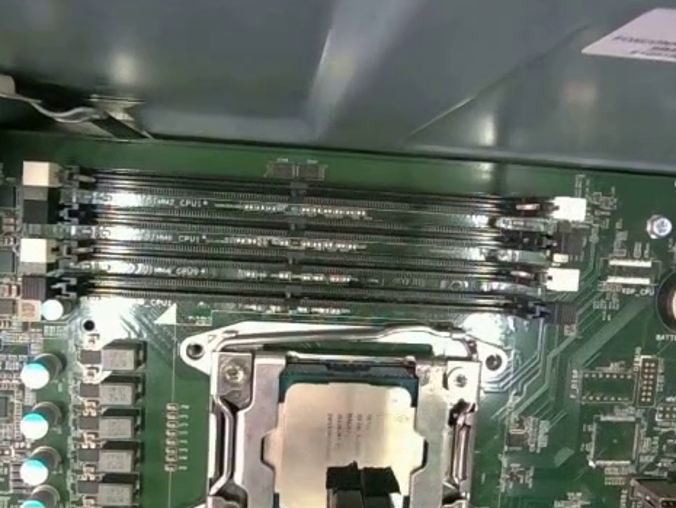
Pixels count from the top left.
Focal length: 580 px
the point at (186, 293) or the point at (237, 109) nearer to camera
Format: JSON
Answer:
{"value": "point at (237, 109)"}
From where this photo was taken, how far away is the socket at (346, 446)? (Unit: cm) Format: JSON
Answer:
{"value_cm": 17.5}
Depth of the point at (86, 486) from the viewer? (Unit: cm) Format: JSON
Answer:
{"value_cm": 17.4}
